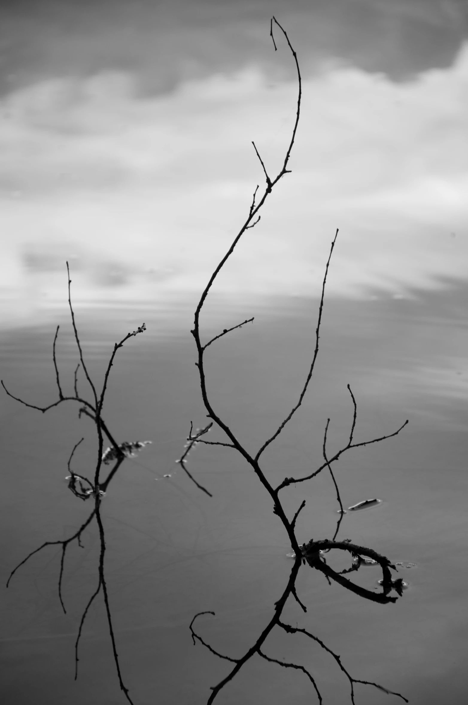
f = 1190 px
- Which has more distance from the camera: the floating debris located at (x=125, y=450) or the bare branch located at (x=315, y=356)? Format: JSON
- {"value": "floating debris"}
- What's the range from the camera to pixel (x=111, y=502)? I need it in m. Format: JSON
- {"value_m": 1.58}
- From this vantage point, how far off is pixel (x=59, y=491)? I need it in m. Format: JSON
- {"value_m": 1.60}
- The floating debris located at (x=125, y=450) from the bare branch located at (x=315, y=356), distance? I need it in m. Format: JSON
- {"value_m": 0.53}
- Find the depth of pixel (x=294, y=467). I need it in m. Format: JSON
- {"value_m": 1.67}
